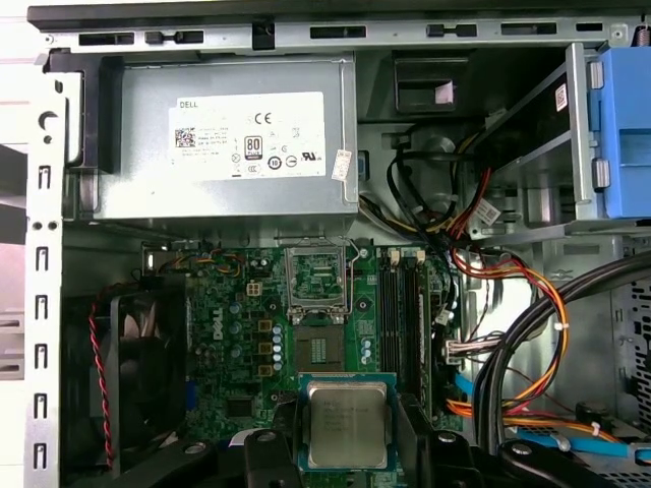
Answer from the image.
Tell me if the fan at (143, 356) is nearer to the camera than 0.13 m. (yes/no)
No
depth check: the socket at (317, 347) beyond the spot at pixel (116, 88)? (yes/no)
Yes
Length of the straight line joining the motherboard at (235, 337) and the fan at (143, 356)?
About 111 mm
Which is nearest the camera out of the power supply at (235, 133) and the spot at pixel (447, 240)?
The power supply at (235, 133)
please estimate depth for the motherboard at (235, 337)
About 336 mm
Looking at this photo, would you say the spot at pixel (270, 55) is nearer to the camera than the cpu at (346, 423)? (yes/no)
No
